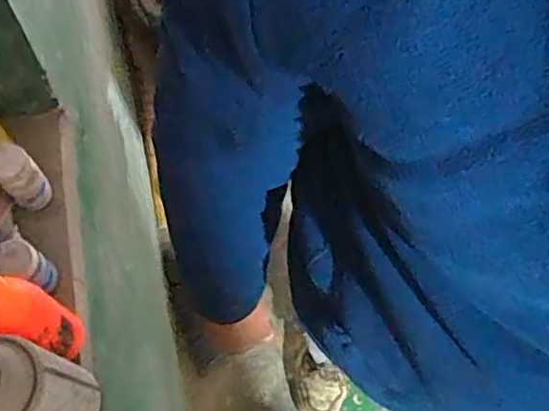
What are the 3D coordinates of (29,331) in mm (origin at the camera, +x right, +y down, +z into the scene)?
(-171, 87, 419)

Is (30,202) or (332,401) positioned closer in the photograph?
(30,202)

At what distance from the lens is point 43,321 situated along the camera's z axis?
436 mm

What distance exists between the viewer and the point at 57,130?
0.61 m

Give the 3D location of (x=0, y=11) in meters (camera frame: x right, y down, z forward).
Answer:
(-0.218, -0.154, 0.465)

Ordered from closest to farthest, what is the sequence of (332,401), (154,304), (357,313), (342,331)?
(357,313) → (342,331) → (154,304) → (332,401)

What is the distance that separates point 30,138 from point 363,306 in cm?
37.7

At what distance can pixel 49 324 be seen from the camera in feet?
1.46

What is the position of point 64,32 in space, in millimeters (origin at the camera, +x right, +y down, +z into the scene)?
(-490, -402, 1372)

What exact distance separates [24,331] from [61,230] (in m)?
0.19

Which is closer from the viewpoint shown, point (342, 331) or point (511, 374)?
point (511, 374)

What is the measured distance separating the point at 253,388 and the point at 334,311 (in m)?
1.13

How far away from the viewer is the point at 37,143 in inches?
23.74

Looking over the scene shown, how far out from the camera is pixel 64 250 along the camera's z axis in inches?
22.53

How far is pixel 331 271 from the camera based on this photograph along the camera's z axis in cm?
45.0

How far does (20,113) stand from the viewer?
23.53 inches

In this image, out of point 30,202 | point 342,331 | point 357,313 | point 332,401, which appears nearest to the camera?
point 357,313

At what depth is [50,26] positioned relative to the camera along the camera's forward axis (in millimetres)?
1332

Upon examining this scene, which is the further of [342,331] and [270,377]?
[270,377]

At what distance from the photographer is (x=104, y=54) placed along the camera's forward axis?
1470mm

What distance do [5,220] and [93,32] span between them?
40.75 inches

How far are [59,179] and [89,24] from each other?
0.95 metres

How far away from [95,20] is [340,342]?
3.870 ft
